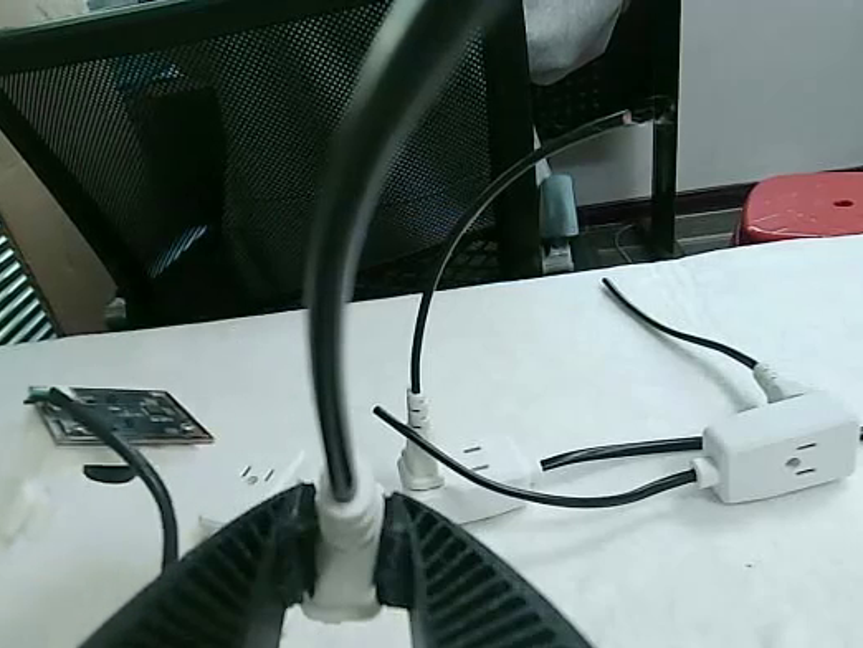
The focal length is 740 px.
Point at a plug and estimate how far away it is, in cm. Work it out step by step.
Pixel: (341, 576)
Edge pixels: (316, 546), (377, 549)
Size in the image = √((377 - 316)² + (549 - 546)²) = 61 px
Physical size ≈ 1.0 cm
Distance = focal length · physical size / size in the image = 740 · 1.0 / 61 = 12.1 cm
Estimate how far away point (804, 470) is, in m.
0.281
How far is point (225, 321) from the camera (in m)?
0.489
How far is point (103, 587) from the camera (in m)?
0.308
